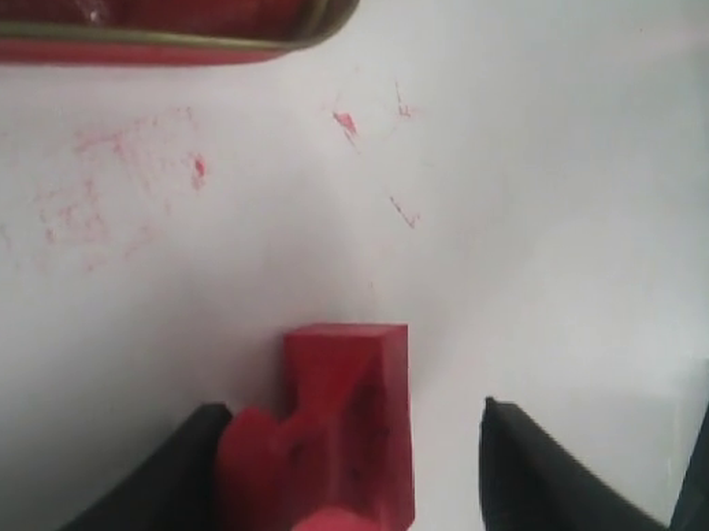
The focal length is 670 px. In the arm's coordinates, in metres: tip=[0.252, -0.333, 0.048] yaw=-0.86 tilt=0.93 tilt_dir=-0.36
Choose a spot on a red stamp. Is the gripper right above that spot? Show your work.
Red stamp: at (346, 446)
Spot straight below the gripper: (347, 449)
Offset right in the image ≈ 0.001 m
Offset up in the image ≈ 0.001 m
Image right, in the arm's axes = (cos(yaw), sin(yaw)) = (cos(-0.86), sin(-0.86)) = (0.652, -0.758)
Image up, in the arm's axes = (-sin(yaw), cos(yaw)) = (0.758, 0.652)
Move = offset right × image right + offset up × image up = 0.001 × (0.652, -0.758) + 0.001 × (0.758, 0.652) = (0.001, 0.000) m
Target = tip + move = (0.252, -0.333) + (0.001, 0.000) = (0.253, -0.333) m
Length of the move = √(0.001² + 0.000²) = 0.001 m
Lined up (within 0.02 m)? 0.001 < 0.02, so yes
